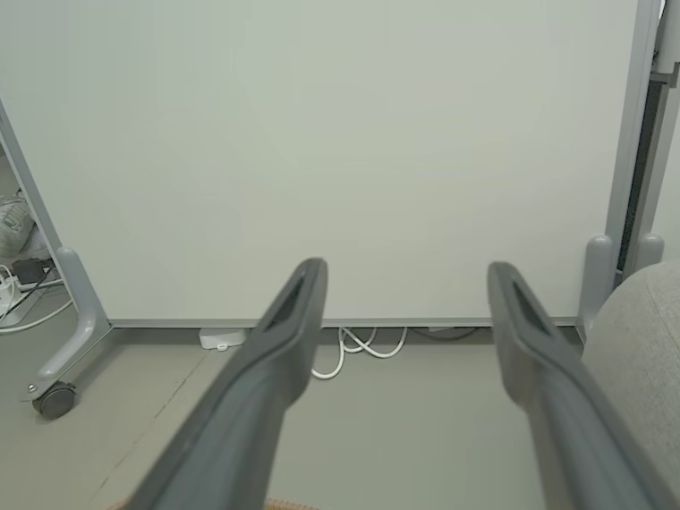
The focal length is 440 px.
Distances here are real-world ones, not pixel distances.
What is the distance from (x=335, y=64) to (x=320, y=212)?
0.762 feet

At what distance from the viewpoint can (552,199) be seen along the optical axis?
64.3 cm

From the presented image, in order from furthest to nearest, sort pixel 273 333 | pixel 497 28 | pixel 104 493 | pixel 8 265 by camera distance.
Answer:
1. pixel 8 265
2. pixel 104 493
3. pixel 497 28
4. pixel 273 333

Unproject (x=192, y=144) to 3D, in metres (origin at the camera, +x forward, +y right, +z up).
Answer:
(0.735, -0.230, 0.175)

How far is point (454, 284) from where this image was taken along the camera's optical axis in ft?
2.471

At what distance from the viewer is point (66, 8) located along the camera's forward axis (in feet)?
2.218

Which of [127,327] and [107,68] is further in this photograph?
[127,327]

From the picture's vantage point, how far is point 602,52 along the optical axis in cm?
53.4

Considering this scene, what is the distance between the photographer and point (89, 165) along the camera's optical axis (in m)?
0.798

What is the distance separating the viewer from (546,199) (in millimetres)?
646

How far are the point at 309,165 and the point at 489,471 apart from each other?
0.532m

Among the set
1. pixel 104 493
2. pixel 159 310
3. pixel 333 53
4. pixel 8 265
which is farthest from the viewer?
pixel 8 265

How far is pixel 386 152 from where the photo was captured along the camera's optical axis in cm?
66.9

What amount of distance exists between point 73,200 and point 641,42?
93.7cm

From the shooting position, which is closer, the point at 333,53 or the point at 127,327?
the point at 333,53

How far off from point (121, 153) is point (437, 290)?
0.574 m

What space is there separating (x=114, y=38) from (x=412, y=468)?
763 millimetres

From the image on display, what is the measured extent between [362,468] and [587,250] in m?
0.492

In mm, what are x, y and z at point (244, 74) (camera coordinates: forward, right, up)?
(662, -137, 262)

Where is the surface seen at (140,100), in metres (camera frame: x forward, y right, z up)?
(0.720, -0.304, 0.237)

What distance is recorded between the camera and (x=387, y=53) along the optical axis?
601 millimetres

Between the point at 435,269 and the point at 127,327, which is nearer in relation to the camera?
the point at 435,269

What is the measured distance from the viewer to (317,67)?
633 millimetres
